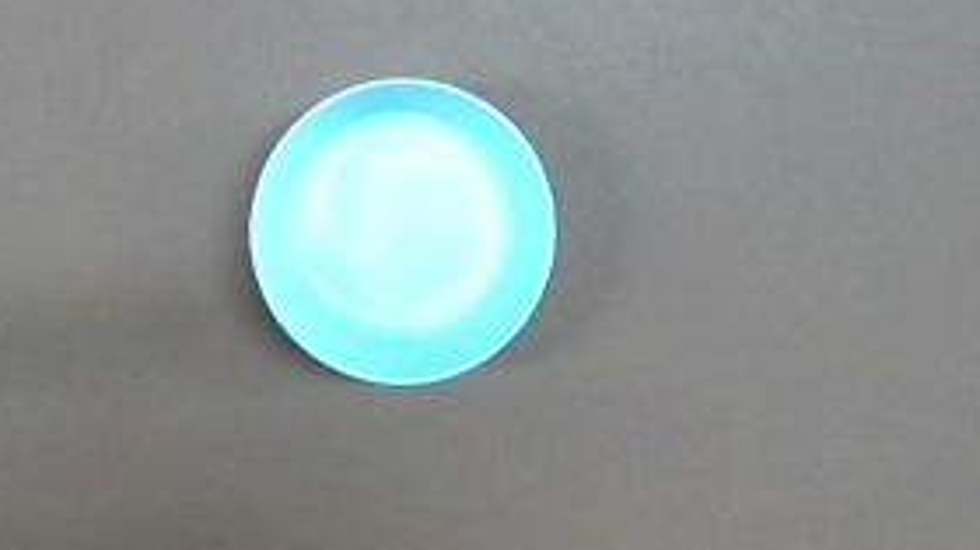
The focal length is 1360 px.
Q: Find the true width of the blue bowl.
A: The width of the blue bowl is 12.5 centimetres.
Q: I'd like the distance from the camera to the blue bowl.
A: Judging by eye, the blue bowl is 56.2 centimetres from the camera.
